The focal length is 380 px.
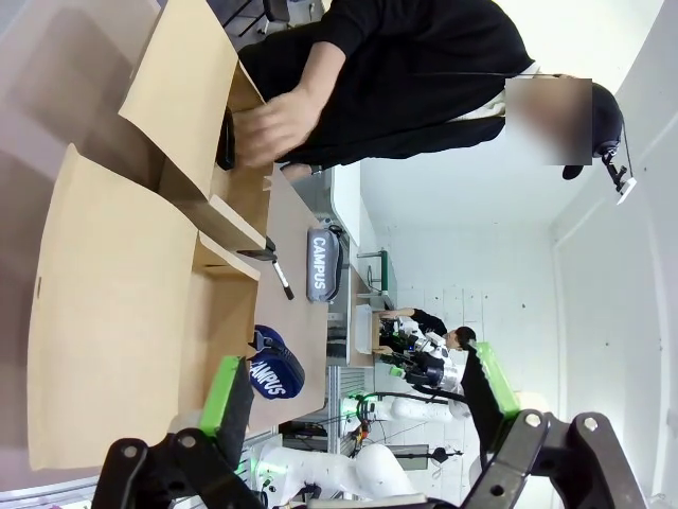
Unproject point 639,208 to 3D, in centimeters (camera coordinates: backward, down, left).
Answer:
(-209.9, -36.3, -211.2)

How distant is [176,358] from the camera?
36.1cm

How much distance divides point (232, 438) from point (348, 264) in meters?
2.161

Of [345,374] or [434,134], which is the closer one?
[434,134]

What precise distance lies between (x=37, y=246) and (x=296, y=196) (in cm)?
76.4

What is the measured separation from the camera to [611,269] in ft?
8.153

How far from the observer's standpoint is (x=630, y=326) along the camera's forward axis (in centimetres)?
220.4

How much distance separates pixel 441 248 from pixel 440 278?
300mm

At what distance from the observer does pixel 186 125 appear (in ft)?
1.205

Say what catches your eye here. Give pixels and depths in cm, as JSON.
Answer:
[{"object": "navy case", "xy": [274, 367], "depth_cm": 74.8}]

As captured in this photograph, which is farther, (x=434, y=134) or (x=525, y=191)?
(x=525, y=191)

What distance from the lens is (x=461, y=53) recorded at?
2.209 ft

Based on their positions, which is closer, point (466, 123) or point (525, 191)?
point (466, 123)

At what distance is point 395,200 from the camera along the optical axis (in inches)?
135.93

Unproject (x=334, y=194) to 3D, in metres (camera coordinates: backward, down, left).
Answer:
(-1.482, -0.255, 0.018)

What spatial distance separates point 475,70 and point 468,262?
3.112m

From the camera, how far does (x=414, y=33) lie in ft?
2.208

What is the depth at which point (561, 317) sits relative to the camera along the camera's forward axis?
3255mm
